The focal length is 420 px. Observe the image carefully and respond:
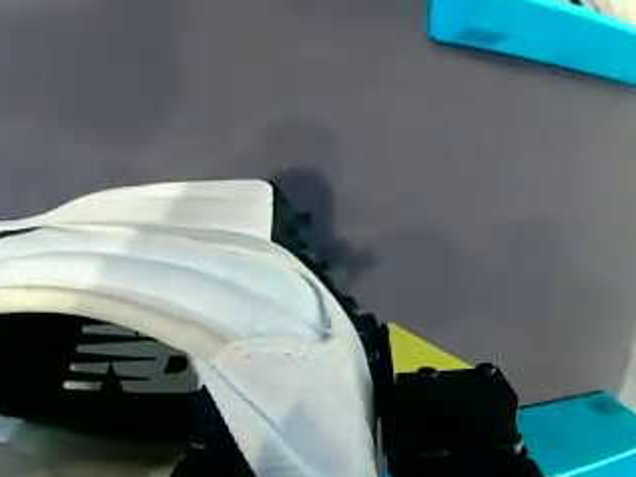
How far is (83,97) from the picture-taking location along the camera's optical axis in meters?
0.363

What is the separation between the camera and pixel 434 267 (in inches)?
16.05

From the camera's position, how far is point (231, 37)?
360 millimetres

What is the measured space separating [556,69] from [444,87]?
0.139m

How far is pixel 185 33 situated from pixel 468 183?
31.5 cm

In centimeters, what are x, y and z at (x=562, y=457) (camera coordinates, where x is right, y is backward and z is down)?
(23.3, -33.2, 23.4)

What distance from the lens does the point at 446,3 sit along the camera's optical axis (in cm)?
31.5

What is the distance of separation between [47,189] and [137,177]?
4.40 inches

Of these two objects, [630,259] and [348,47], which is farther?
[630,259]

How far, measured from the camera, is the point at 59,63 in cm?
35.5

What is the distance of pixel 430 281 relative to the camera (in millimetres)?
410

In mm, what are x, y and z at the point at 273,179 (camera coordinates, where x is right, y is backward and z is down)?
(-41, -386, -54)

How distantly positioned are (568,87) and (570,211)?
0.455 feet

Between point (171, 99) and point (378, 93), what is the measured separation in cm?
19.7

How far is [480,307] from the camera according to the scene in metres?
0.418

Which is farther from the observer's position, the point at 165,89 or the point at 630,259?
the point at 630,259

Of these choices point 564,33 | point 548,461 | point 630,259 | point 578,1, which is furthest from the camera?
point 630,259

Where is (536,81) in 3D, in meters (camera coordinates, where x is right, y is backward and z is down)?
(0.229, -0.378, -0.160)

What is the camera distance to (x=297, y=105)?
0.375 metres

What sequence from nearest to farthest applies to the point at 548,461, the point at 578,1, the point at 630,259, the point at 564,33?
the point at 564,33 < the point at 548,461 < the point at 578,1 < the point at 630,259

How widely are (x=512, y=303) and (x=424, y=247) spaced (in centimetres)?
12.4

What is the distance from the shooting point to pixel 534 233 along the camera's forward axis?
0.407 meters

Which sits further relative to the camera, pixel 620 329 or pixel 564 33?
pixel 620 329
